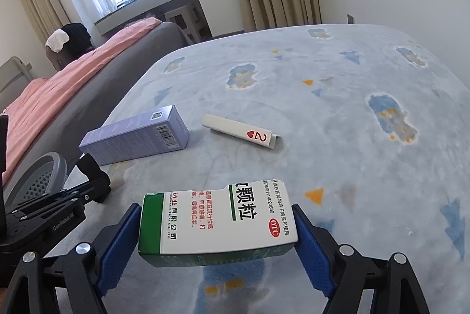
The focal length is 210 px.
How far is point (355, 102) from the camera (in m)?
0.20
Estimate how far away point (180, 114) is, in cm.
29.6
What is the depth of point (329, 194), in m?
0.15
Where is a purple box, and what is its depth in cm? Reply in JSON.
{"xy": [159, 130], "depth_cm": 22.4}
